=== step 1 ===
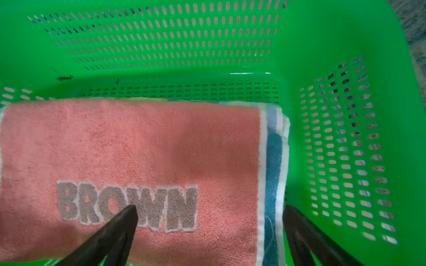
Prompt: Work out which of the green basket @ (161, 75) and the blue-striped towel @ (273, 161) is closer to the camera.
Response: the blue-striped towel

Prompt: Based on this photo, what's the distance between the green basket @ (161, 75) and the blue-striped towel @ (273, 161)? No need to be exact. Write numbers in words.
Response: seven inches

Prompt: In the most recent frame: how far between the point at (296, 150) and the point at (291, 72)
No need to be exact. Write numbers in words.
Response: four inches

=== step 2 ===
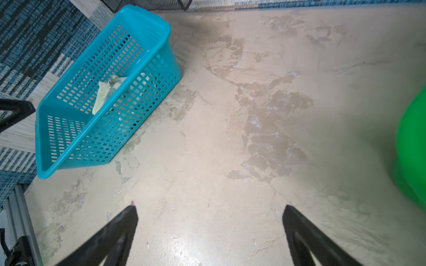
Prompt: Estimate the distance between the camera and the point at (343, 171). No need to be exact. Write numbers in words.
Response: seven inches

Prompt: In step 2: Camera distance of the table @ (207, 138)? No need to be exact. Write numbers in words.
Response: eleven inches

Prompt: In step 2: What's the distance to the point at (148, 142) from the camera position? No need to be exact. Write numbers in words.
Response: thirteen inches

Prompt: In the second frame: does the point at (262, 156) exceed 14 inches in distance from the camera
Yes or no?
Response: no

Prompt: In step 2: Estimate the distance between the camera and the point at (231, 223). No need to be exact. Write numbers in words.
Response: nine inches

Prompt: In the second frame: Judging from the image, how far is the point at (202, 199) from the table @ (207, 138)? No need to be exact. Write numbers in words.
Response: four inches

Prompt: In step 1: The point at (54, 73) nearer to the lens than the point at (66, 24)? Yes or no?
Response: no

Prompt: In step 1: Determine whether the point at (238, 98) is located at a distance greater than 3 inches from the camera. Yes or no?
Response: yes

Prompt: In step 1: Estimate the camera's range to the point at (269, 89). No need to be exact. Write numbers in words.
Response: eight inches

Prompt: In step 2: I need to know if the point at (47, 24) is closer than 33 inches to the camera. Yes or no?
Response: yes

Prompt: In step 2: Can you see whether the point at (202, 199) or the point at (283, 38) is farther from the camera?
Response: the point at (283, 38)

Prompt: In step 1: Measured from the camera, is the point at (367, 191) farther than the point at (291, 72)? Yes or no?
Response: no

